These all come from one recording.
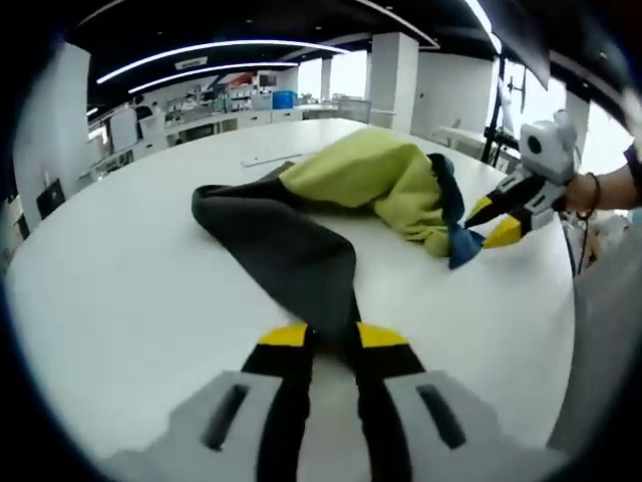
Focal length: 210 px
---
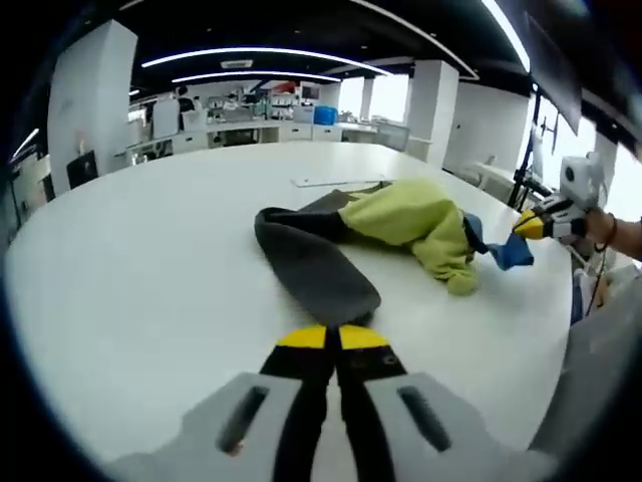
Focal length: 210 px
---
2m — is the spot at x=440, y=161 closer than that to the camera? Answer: No.
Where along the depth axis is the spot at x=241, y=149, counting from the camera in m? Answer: 0.799
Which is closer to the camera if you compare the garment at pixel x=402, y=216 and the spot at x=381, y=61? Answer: garment at pixel x=402, y=216
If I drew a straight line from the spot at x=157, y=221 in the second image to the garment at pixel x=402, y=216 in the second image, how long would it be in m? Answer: 0.398
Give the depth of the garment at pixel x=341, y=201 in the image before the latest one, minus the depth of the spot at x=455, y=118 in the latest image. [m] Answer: -3.861
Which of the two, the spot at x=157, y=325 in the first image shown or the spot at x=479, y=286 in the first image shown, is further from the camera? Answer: spot at x=479, y=286 in the first image shown
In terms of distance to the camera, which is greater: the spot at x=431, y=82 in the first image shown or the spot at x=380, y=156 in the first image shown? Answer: spot at x=431, y=82 in the first image shown
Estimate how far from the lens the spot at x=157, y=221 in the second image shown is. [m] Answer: 0.285
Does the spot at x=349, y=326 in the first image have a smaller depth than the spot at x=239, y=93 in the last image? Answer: Yes.
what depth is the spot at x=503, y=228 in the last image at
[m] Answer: 0.418
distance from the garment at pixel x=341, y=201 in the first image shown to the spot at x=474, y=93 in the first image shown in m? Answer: 5.348
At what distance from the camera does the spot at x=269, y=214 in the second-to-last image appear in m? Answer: 0.182
